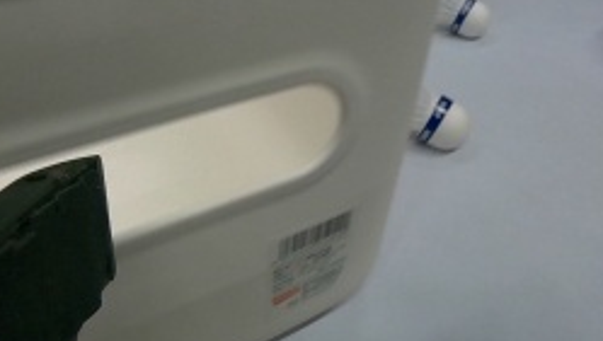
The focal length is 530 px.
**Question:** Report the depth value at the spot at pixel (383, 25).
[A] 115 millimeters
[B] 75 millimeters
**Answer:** [A] 115 millimeters

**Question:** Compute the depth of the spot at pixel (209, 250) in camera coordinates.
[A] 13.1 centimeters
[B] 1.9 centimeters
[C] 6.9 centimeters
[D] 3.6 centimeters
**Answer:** [A] 13.1 centimeters

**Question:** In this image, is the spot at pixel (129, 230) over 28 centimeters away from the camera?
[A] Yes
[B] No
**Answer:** [B] No

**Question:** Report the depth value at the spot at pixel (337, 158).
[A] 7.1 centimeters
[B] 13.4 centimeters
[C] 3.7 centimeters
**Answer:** [B] 13.4 centimeters

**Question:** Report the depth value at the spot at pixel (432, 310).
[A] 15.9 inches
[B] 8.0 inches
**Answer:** [B] 8.0 inches

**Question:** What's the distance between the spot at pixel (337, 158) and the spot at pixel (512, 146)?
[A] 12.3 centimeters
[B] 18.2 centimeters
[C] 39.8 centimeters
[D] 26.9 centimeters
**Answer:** [B] 18.2 centimeters

